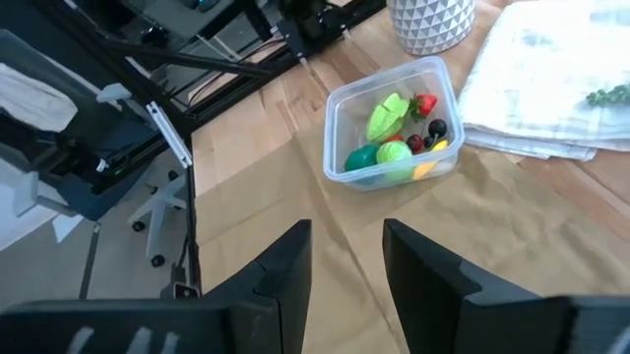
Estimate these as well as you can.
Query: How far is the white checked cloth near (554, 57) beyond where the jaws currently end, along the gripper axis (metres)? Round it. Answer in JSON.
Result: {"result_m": 0.34}
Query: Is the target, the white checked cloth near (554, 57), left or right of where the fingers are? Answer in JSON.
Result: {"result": "right"}
